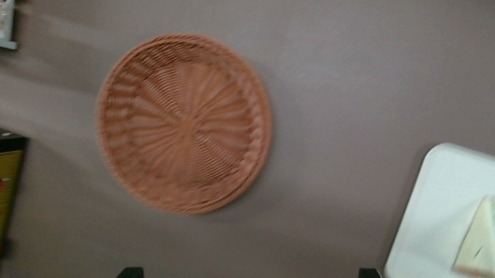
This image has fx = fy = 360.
- To pick up the basket, how wide is it across?
- about 0.293m
- what depth is the basket at
- about 0.633m
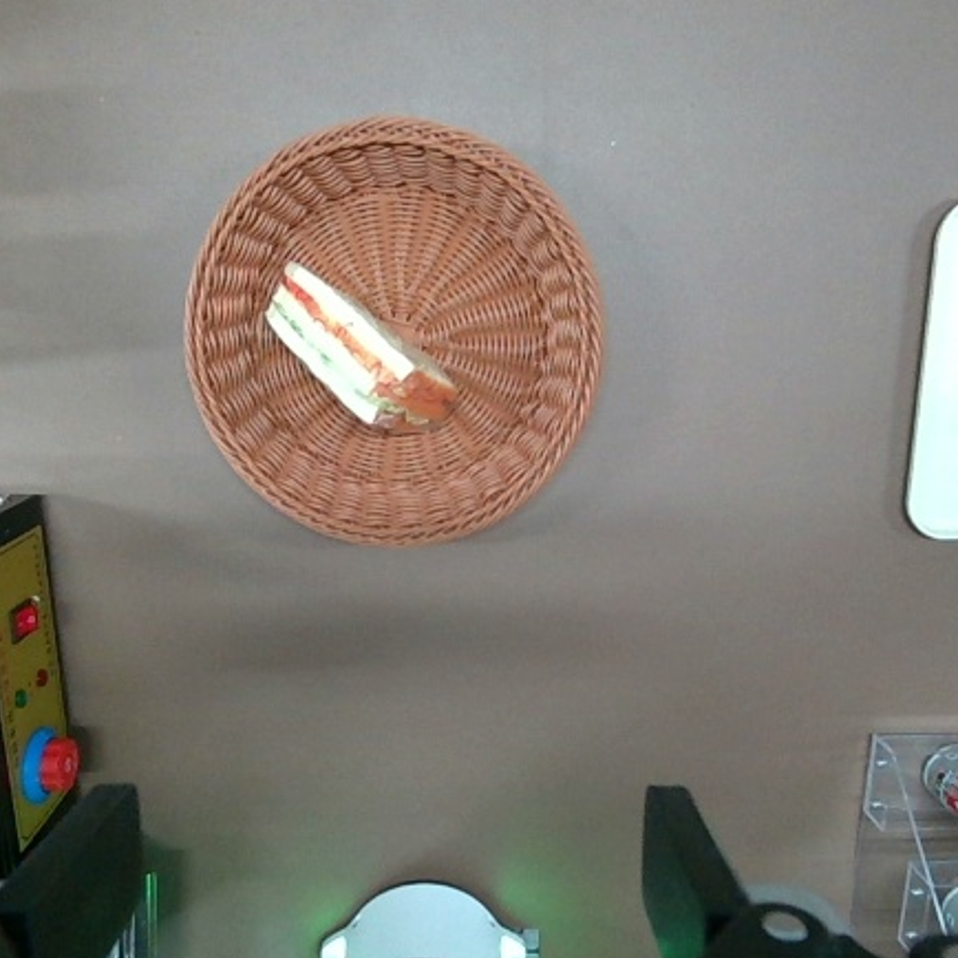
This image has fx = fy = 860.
- To pick up the sandwich, how wide is it across?
- about 0.053m
- what depth is the sandwich at
- about 0.554m
